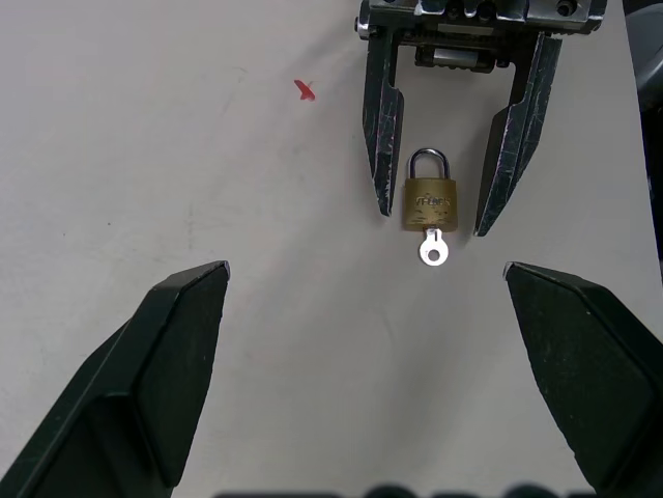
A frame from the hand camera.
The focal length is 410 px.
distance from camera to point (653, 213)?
0.184 m.
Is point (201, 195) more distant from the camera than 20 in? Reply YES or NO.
NO.
